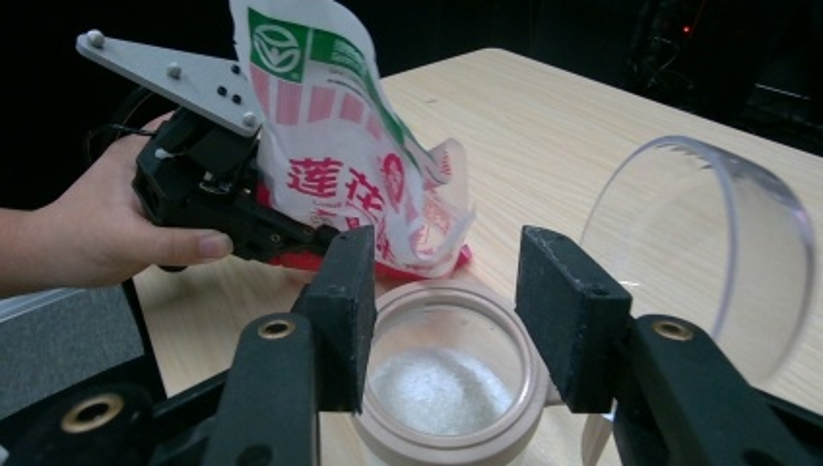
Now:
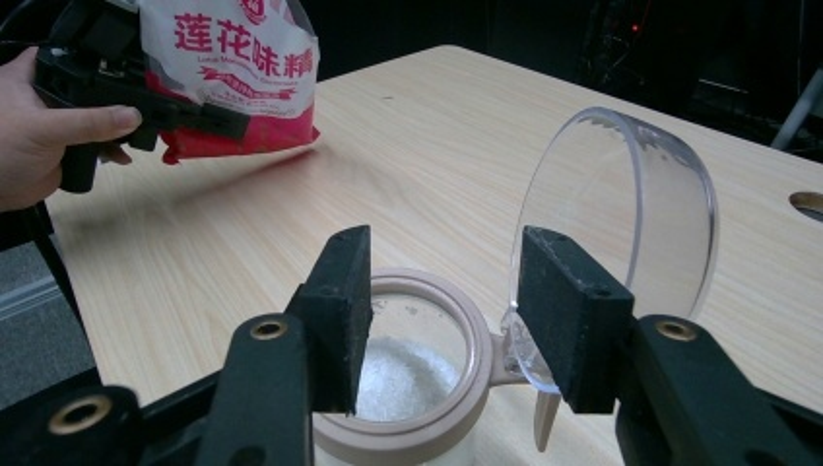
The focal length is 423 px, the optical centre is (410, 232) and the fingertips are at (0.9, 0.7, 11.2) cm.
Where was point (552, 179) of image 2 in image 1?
[620, 199]
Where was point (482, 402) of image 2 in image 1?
[536, 423]
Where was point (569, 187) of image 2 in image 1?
[638, 208]
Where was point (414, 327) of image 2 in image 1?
[464, 338]
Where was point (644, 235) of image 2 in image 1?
[739, 272]
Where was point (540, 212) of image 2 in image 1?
[604, 233]
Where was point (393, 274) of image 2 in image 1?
[443, 285]
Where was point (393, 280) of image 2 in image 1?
[442, 292]
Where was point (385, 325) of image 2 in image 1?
[433, 335]
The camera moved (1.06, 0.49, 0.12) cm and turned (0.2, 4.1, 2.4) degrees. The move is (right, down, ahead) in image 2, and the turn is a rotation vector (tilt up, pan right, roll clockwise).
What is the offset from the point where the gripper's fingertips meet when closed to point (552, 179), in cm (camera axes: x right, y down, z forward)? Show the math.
Same point in image 1: (620, 199)
Lens distortion: small
Corrected for the turn = (620, 199) rotated by (-0.2, -4.1, -2.4) degrees = (582, 194)
Shift in x = 582 - 552 = 30 px
Pixels from centre = 582 - 410 = 172 px
Depth = (focal length * move right - pixels from centre * move ahead) / shift = (423 * 1.06 - 172 * 0.12) / 30 = (448.38 - 20.64) / 30 = 427.74 / 30 = 14.3 cm
Right of the camera = (x - centre x) * depth / focal length = (552 - 410) * 14.3 / 423 = 4.8 cm
Down from the camera = (y - centre y) * depth / focal length = (179 - 232) * 14.3 / 423 = -1.8 cm
Offset = (right, down, depth) - fingertips = (4.8, -1.8, 14.3) - (0.9, 0.7, 11.2) = (3.9, -2.5, 3.1) cm
Is that point where the fingertips would close? no
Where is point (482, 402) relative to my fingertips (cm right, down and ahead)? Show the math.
Same point in image 1: (536, 423)
Lens distortion: small
Corrected for the turn = (536, 423) rotated by (-0.2, -4.1, -2.4) degrees = (512, 416)
Shift in x = 512 - 482 = 30 px
Pixels from centre = 512 - 410 = 102 px
Depth = (focal length * move right - pixels from centre * move ahead) / shift = (423 * 1.06 - 102 * 0.12) / 30 = (448.38 - 12.24) / 30 = 436.14 / 30 = 14.5 cm
Right of the camera = (x - centre x) * depth / focal length = (482 - 410) * 14.5 / 423 = 2.5 cm
Down from the camera = (y - centre y) * depth / focal length = (402 - 232) * 14.5 / 423 = 5.8 cm
Offset = (right, down, depth) - fingertips = (2.5, 5.8, 14.5) - (0.9, 0.7, 11.2) = (1.6, 5.1, 3.3) cm
Is that point where the fingertips would close? no
